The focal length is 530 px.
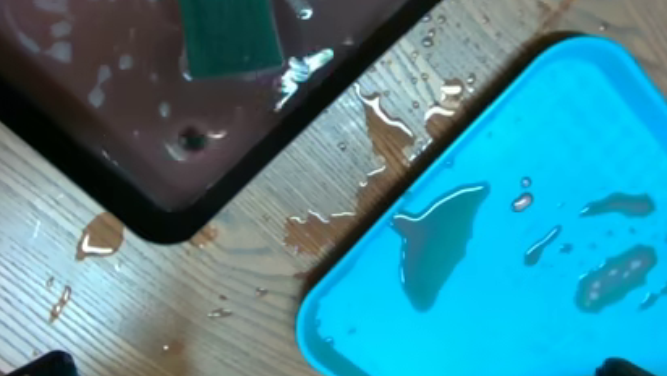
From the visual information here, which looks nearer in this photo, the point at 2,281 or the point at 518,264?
the point at 2,281

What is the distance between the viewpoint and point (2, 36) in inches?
11.72

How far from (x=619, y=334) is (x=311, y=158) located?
298 mm

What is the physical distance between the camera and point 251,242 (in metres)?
0.36

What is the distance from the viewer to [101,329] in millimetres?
366

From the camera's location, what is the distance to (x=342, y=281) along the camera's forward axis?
376 mm

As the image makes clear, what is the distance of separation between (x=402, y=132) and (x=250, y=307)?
0.536ft

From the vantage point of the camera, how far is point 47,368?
86 millimetres

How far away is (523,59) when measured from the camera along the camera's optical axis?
0.35 m

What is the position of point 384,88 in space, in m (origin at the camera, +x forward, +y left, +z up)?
(0.341, -0.033, 0.064)

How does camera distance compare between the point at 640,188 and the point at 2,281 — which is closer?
the point at 2,281

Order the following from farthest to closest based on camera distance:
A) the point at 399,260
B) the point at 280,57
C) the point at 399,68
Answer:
the point at 399,260 > the point at 399,68 > the point at 280,57

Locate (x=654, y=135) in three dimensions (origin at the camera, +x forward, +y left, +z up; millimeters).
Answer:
(375, -231, 38)

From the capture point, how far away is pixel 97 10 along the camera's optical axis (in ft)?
0.99

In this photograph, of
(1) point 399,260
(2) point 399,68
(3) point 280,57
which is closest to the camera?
(3) point 280,57

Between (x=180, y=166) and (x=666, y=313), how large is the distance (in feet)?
1.32

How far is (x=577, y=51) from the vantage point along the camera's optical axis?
34.4cm

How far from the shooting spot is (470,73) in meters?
0.35

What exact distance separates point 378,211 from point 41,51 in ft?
0.76

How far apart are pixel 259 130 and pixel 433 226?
13.9cm

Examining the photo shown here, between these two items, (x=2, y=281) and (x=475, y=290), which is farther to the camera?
(x=475, y=290)

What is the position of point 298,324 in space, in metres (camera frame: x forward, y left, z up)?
(0.368, 0.024, -0.096)

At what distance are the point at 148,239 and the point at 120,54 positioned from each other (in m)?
0.11
